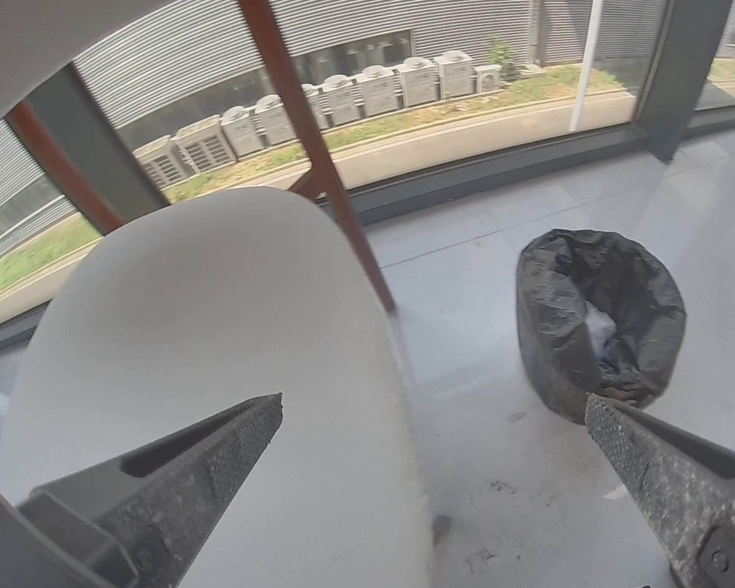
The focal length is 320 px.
Q1. What's the camera-distance offset of the surface at <396, 28> beyond the surface at <261, 384>? Give it in inches. A rough figure will do. Answer in JSON.
A1. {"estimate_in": 12}

Q2. What's the distance between the surface at <715, 152> and the surface at <256, 71>? Give it in inches. A rough figure will do. Answer in JSON.
A2. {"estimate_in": 58}

Q3. Compute the depth of the surface at <298, 166> in camera coordinates. Give it in inches. A rough figure will do. Answer in JSON.
A3. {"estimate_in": 29}

Q4. Estimate depth: the surface at <256, 163>. Give it in inches. A rough figure will do. Answer in JSON.
A4. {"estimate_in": 28}

Q5. Which is farther out, the surface at <256, 71> or the surface at <715, 152>? Answer in JSON.
A5. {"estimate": "surface at <715, 152>"}

Q6. Tell me how far into the scene the surface at <551, 329> sits, measured from the camera. Give it in inches. A rough figure will do. Answer in JSON.
A6. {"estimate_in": 13}

